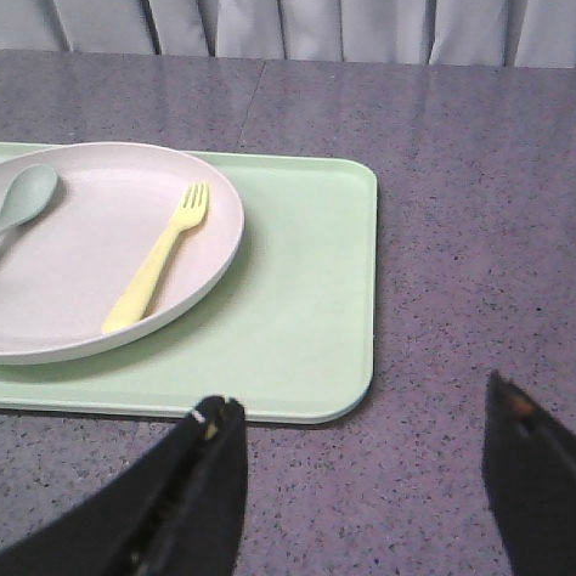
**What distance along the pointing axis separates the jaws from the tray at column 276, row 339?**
0.23m

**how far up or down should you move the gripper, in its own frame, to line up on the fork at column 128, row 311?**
down: 0.08m

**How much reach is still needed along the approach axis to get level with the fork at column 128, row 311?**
0.23m

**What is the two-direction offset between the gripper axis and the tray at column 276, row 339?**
left: 0.05m / down: 0.10m

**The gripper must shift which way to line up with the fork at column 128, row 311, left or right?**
left

